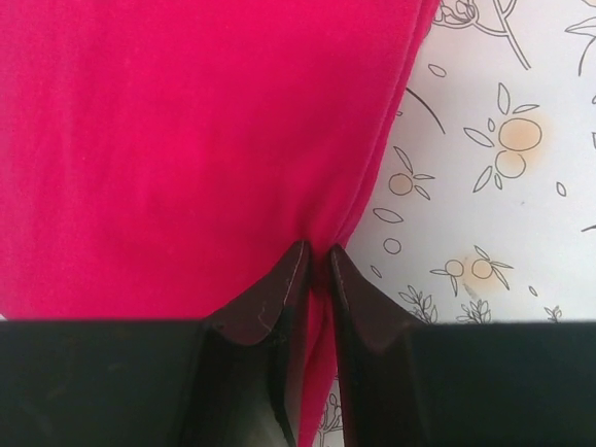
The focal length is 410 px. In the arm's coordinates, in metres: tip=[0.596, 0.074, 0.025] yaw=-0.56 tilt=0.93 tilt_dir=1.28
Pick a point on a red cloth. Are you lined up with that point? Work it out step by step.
Red cloth: pixel (200, 102)
Spot straight below the gripper: (317, 252)
Gap right in the image ≈ -0.052 m
Gap up in the image ≈ 0.060 m
Image right, in the arm's axes = (cos(yaw), sin(yaw)) = (cos(-0.56), sin(-0.56)) = (0.847, -0.531)
Image up, in the arm's axes = (-sin(yaw), cos(yaw)) = (0.531, 0.847)
Move = gap right × image right + gap up × image up = -0.052 × (0.847, -0.531) + 0.060 × (0.531, 0.847) = (-0.012, 0.078) m
New position = tip + move = (0.596, 0.074) + (-0.012, 0.078) = (0.584, 0.152) m
Distance to move = √((-0.012)² + 0.078²) = 0.079 m
Lined up (within 0.02 m)? 0.079 ≥ 0.02, so no
